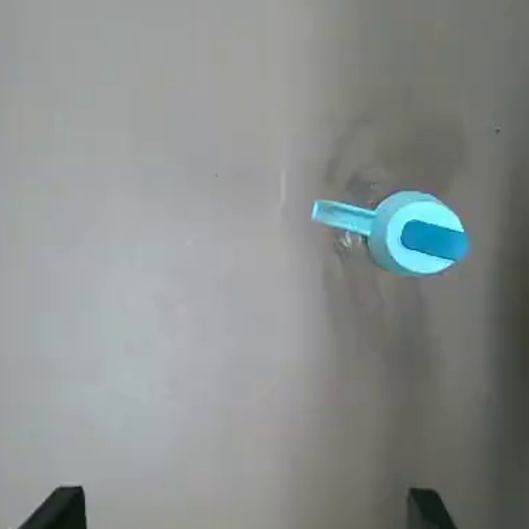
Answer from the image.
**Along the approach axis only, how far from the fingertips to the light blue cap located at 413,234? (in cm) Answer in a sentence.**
In the pointing direction, the distance still to close between the jaws and the light blue cap located at 413,234 is 26.0 cm.

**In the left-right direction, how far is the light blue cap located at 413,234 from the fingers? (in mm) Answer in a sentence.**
The left-right offset of the light blue cap located at 413,234 with respect to the end effector is 102 mm to the right.

